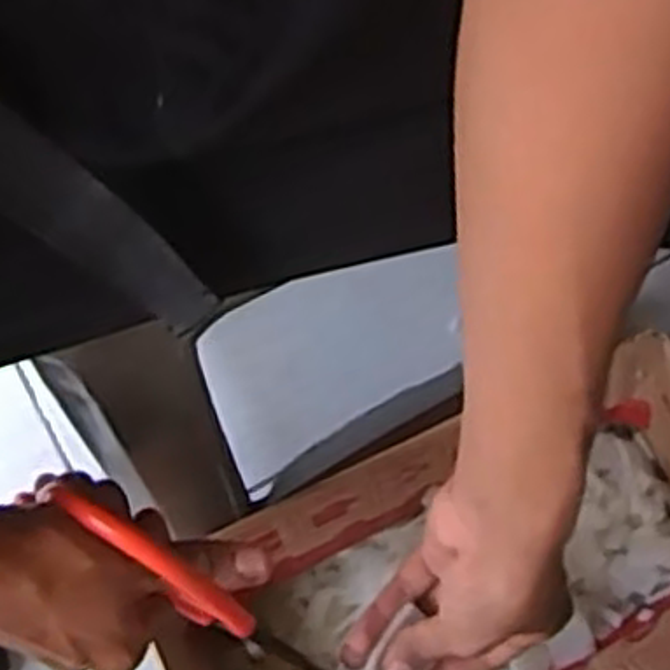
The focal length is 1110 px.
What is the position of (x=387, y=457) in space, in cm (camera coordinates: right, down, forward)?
(2.7, 6.4, 57.4)

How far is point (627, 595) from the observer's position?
625mm

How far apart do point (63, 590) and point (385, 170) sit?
0.628 ft

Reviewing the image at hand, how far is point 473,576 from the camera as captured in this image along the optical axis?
17.00 inches

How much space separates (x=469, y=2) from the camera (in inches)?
12.76

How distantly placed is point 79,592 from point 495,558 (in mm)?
157

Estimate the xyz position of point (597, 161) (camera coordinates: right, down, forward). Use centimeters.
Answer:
(7.3, -4.8, 30.9)

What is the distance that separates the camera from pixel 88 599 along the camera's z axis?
41.2 cm

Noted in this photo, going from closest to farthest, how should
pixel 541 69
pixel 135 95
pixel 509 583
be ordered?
pixel 541 69, pixel 135 95, pixel 509 583

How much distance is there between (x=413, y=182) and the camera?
0.363 m

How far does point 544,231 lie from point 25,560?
21.3cm

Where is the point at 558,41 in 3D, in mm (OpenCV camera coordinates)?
(59, -77, 297)

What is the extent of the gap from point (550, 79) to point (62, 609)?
25.4 centimetres

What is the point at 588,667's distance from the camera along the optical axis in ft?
1.906

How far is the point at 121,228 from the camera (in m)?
0.337

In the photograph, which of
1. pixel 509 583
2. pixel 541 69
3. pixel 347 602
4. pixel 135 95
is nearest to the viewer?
pixel 541 69

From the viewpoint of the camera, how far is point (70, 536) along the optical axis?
40.8 centimetres

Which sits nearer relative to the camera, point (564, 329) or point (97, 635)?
point (564, 329)

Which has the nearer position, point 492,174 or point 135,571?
point 492,174

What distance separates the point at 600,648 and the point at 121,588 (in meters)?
0.291

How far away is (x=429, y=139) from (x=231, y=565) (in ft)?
0.638

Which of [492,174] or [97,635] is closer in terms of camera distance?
[492,174]

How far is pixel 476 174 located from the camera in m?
0.345
